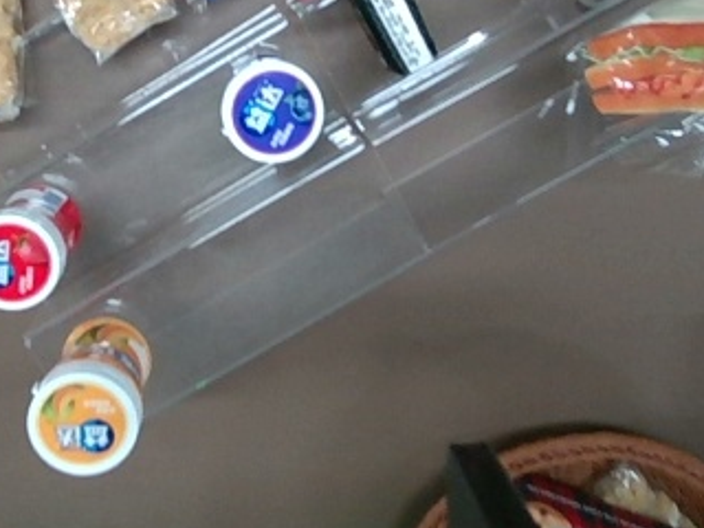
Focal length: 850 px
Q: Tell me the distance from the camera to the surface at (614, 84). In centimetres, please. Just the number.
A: 46.6
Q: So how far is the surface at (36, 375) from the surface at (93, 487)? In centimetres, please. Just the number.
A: 10.4
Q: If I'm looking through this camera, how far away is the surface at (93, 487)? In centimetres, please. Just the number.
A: 67.9
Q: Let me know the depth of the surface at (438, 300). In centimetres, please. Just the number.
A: 67.1
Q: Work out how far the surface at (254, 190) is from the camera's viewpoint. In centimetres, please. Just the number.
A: 62.5
